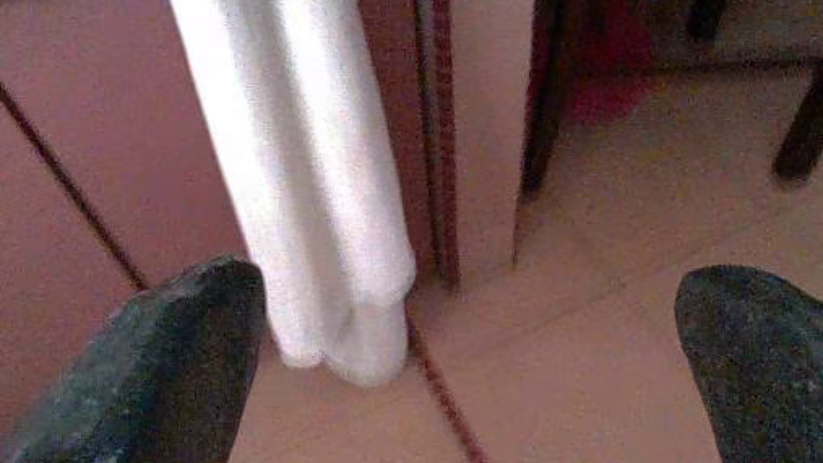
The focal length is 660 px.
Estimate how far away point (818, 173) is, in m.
0.943
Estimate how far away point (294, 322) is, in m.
0.653
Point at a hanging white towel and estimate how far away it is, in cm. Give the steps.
Pixel: (278, 104)
Endpoints: (209, 135), (376, 87)
Apparent span = √((376 - 209)² + (135 - 87)²) = 174 px
Actual span ≈ 12.9 cm
Distance from the camera = focal length × actual span / apparent span = 660 × 12.9 / 174 = 48.9 cm
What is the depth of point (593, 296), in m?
0.877
